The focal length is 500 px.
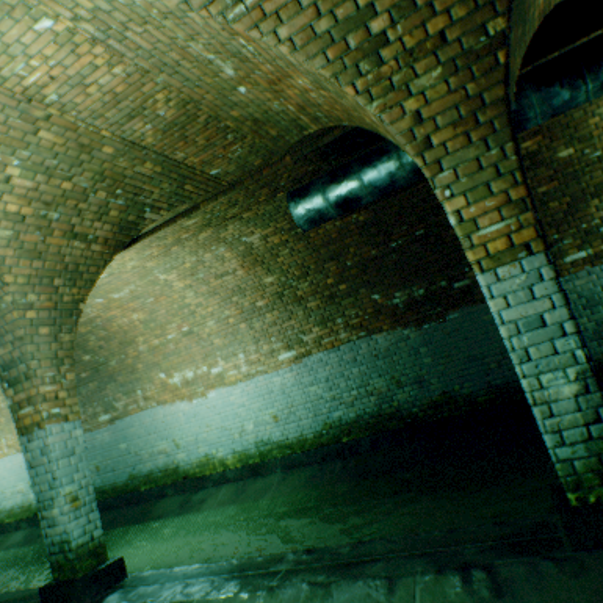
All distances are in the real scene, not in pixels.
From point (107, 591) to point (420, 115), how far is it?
212 inches

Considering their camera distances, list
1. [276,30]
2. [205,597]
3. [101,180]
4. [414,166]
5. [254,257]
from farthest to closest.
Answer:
[254,257]
[414,166]
[101,180]
[205,597]
[276,30]

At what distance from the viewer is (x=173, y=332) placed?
33.9 feet

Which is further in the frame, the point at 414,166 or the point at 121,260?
the point at 121,260

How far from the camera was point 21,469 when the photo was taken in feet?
41.4

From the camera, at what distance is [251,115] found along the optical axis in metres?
5.32

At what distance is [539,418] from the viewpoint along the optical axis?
11.0ft

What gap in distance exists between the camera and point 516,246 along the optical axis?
134 inches

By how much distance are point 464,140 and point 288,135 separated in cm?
293

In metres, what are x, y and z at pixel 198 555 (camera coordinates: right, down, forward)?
(-1.54, 3.72, 7.24)

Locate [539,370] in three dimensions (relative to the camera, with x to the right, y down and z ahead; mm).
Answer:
(1521, 445, 3363)

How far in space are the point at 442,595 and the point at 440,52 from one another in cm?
349

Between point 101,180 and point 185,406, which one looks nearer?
point 101,180

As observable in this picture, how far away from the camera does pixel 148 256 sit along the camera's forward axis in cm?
839

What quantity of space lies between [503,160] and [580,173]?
4.98 metres

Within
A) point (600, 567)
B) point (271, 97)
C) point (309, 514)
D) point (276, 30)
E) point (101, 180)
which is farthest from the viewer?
point (309, 514)

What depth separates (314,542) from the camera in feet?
19.4

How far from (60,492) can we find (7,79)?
13.1ft

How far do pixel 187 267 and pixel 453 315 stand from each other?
15.6 feet

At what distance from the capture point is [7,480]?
12.9m

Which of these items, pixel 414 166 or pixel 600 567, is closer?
pixel 600 567

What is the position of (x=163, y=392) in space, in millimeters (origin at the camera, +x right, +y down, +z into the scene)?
(-3040, 1982, 10741)

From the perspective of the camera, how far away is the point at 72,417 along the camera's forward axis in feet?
18.1
